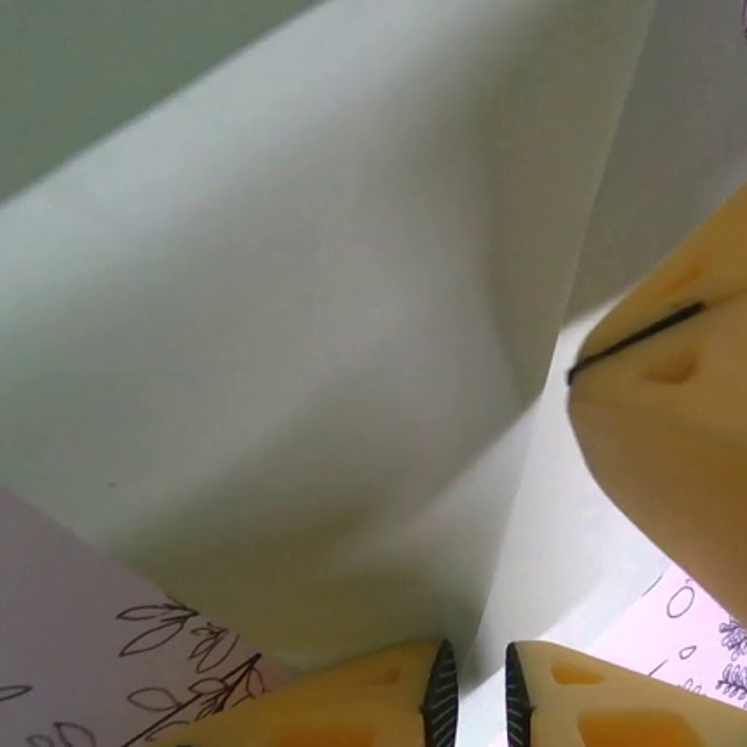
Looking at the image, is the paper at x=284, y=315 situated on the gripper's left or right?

I'm going with left.

